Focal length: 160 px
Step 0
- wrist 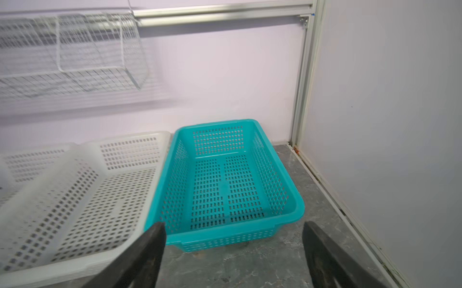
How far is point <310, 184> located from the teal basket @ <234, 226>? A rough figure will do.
approx. 280 mm

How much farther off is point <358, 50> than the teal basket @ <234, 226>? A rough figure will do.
approx. 98 mm

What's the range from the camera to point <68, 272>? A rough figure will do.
approx. 212 mm

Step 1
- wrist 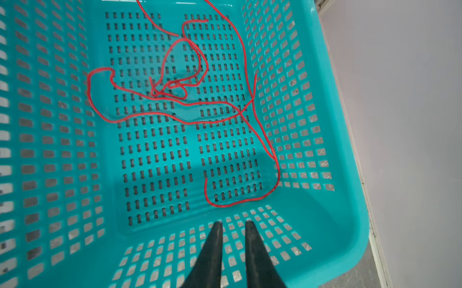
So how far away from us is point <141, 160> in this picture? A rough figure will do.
approx. 195 mm

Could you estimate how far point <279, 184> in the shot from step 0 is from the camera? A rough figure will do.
approx. 335 mm

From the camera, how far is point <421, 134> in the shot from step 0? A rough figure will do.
approx. 250 mm

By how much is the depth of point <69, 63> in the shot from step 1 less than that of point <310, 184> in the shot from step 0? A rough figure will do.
280 mm

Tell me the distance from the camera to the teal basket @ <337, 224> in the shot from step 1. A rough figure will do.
approx. 144 mm

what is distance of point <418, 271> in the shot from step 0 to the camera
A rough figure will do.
approx. 264 mm

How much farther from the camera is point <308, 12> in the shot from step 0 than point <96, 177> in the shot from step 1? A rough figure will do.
251 mm

